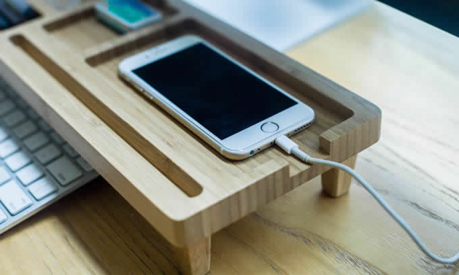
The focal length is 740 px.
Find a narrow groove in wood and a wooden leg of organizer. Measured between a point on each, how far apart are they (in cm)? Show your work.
Narrow groove in wood: pixel (108, 117), depth: about 47.5 cm
Wooden leg of organizer: pixel (338, 179), depth: about 46.4 cm
Offset in the image plane: about 15.2 cm
Depth offset = 47.5 - 46.4 = 1.1 cm
Distance = sqrt(offset in the image plane^2 + depth offset^2) = sqrt(15.2^2 + 1.1^2) = 15.2 cm
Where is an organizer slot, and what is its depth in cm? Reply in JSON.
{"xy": [237, 53], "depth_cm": 52.4}
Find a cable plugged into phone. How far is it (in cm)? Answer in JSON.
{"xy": [366, 185], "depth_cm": 41.9}
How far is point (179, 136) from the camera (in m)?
0.46
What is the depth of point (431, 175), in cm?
48.5
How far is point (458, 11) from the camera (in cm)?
42.0
